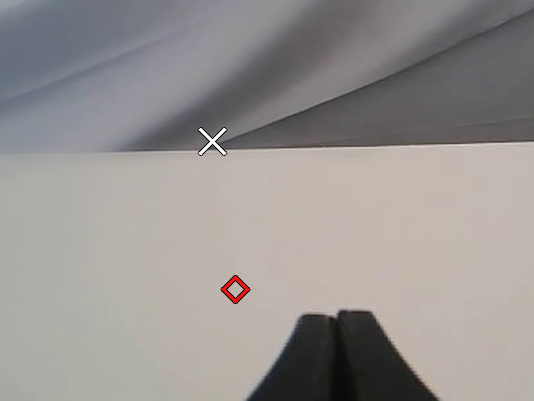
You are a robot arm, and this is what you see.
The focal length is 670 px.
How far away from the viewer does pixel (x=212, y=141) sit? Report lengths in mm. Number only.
1147

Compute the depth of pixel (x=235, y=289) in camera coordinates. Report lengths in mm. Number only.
493

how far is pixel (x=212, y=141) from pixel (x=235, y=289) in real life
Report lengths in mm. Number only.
678

